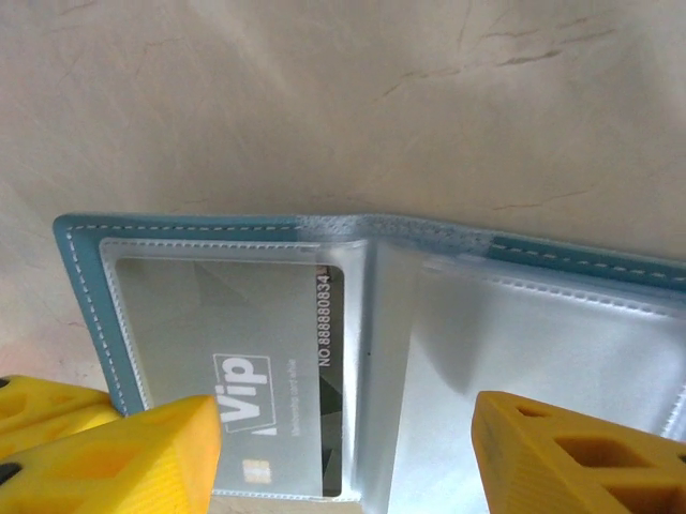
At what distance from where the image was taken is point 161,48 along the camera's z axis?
10.6 cm

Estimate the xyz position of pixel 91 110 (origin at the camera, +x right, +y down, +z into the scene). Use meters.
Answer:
(-0.074, -0.044, 0.126)

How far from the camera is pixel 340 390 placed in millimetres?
111

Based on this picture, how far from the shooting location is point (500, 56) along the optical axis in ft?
0.248

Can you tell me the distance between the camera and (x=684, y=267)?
0.245 ft

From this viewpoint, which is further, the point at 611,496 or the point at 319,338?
the point at 319,338

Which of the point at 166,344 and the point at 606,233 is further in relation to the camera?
the point at 166,344

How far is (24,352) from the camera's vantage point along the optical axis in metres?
0.217

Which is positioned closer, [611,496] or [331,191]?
[611,496]

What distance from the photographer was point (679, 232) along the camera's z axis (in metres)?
0.074

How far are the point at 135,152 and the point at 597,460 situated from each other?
135 millimetres

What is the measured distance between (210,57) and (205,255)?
0.159 feet

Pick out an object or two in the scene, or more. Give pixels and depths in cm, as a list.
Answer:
- open card holder (397, 353): 10.1 cm
- worktop (322, 86): 9.2 cm

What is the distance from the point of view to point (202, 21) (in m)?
0.098

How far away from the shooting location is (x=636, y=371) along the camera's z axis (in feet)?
0.272

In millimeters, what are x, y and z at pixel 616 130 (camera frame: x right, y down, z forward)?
(48, -22, 72)

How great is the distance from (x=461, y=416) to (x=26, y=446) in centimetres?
11.1
